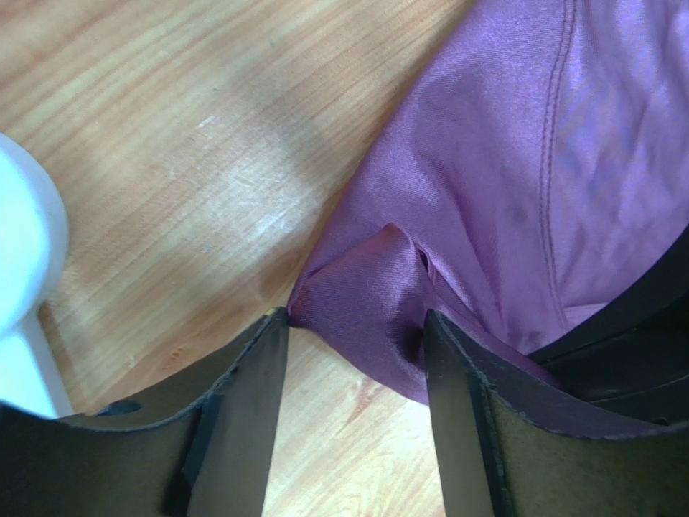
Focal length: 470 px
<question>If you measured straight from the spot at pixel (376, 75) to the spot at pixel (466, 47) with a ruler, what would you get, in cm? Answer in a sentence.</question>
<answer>In the real scene, the spot at pixel (376, 75) and the spot at pixel (466, 47) are separated by 4.0 centimeters, point to point.</answer>
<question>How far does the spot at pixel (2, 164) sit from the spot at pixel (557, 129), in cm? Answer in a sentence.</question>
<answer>The segment joining the spot at pixel (557, 129) and the spot at pixel (2, 164) has a length of 19.9 centimeters.</answer>
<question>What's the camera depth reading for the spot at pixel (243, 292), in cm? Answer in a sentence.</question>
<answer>The estimated depth of the spot at pixel (243, 292) from the camera is 15.6 centimeters.</answer>
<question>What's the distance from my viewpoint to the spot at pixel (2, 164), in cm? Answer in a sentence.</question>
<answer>The depth of the spot at pixel (2, 164) is 10.5 centimeters.</answer>
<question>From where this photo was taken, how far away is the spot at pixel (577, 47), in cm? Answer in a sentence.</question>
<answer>The camera is separated from the spot at pixel (577, 47) by 19.8 centimeters.</answer>
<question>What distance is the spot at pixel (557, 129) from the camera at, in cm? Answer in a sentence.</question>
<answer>From the viewpoint of this photo, the spot at pixel (557, 129) is 20.2 centimeters away.</answer>
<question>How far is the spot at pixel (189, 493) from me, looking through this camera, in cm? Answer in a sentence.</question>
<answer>As far as I can tell, the spot at pixel (189, 493) is 6.2 centimeters from the camera.</answer>
